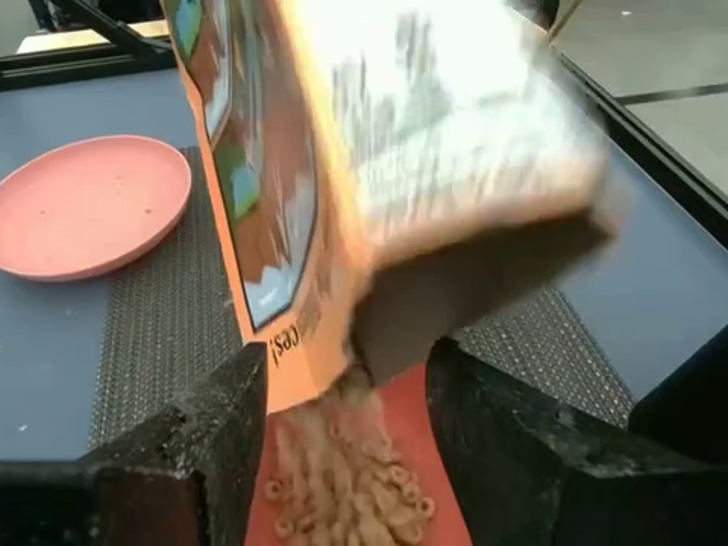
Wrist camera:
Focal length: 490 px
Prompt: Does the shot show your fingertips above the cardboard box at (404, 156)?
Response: no

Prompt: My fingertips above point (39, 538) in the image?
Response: yes

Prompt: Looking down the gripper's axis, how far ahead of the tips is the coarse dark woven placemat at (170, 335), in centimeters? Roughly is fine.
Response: 23

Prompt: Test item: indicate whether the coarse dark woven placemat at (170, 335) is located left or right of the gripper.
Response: left

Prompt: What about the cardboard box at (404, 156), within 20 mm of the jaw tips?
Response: no

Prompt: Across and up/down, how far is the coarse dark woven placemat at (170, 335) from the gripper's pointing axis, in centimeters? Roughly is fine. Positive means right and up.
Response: [-11, -12]

